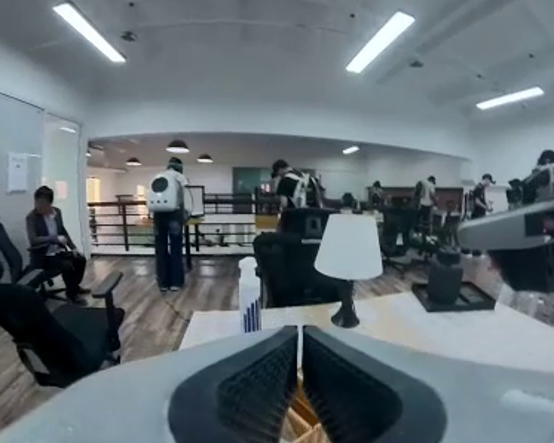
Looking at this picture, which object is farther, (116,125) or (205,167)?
(205,167)

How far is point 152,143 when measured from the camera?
4.693m

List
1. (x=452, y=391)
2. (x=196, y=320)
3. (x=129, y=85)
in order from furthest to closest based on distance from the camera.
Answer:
(x=129, y=85) → (x=196, y=320) → (x=452, y=391)

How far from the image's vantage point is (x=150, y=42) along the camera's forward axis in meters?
2.890

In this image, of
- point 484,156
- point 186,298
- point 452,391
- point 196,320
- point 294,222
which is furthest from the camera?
point 484,156

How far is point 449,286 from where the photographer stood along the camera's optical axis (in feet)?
2.353

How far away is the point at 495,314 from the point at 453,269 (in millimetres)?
246

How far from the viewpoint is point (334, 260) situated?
2.081ft

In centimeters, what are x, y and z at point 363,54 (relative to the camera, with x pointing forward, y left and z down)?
(214.6, -96.5, -197.7)

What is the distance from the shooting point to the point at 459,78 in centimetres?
292.2

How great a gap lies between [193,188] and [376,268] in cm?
296.6

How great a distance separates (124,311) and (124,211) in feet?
10.383

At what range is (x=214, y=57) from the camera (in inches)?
126.94

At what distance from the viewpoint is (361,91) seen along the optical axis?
3588mm

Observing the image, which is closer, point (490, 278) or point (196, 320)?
point (196, 320)

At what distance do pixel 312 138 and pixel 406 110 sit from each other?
2.076 metres

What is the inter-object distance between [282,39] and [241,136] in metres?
1.732

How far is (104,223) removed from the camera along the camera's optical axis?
3.805 m

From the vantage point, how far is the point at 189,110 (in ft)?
11.090

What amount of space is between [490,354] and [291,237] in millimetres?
818

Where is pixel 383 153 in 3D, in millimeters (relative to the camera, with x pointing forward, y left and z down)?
(4831, -2514, -1621)

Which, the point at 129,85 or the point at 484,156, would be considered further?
the point at 484,156

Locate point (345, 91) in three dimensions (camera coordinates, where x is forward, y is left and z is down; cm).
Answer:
(356.1, -118.0, -234.3)
